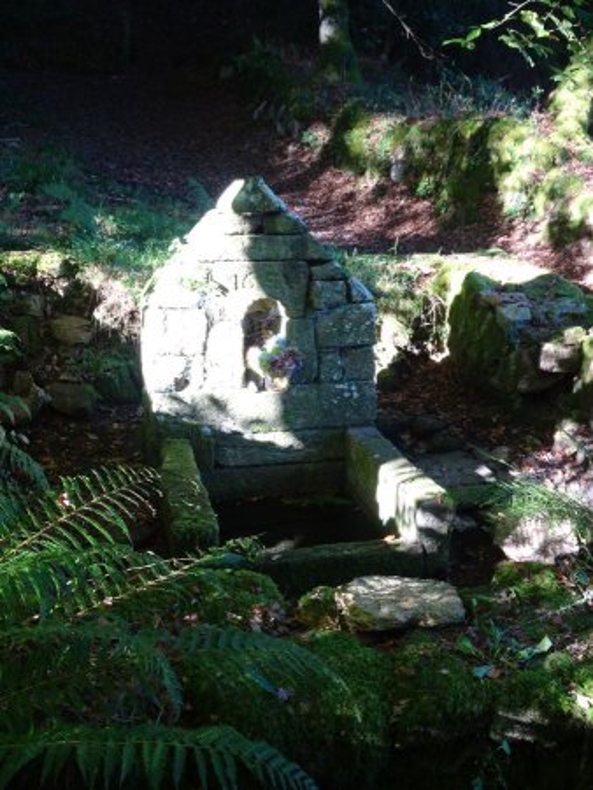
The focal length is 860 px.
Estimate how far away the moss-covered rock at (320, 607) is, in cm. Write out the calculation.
Opposite edges: (296, 610), (338, 610)
Actual size ≈ 19.6 cm
Size in pixels = 338 − 296 = 42 px
Depth = focal length × actual size / size in pixels = 860 × 19.6 / 42 = 401.3 cm
